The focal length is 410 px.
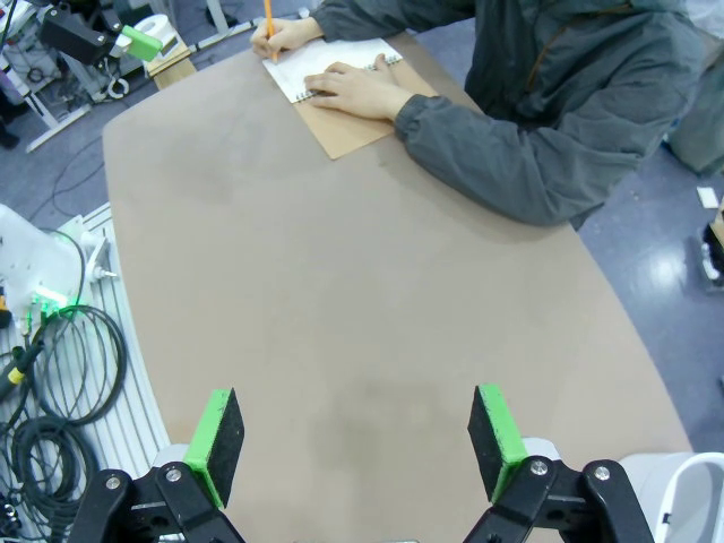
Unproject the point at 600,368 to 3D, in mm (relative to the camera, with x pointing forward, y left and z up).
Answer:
(447, -297, -109)

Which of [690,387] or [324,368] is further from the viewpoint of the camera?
[690,387]

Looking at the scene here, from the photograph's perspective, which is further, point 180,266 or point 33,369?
point 33,369

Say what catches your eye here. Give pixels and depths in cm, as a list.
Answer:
- notebook (362, 129): 58.4 cm

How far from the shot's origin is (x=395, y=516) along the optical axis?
1.332 ft

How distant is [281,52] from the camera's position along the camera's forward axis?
2.154 ft

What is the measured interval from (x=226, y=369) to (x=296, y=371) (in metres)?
0.088

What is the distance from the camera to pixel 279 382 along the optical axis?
0.465m

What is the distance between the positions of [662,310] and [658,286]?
0.333 feet

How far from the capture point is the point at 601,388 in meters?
0.438

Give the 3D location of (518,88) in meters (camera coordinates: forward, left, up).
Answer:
(0.588, -0.255, 0.315)

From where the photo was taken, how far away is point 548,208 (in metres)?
0.458

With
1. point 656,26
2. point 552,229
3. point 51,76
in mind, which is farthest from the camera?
point 51,76

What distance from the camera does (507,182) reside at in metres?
0.464

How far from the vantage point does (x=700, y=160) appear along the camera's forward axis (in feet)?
4.753

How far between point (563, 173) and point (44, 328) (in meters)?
0.888

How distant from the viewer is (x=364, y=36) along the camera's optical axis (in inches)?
25.43

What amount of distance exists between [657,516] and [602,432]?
0.520 ft
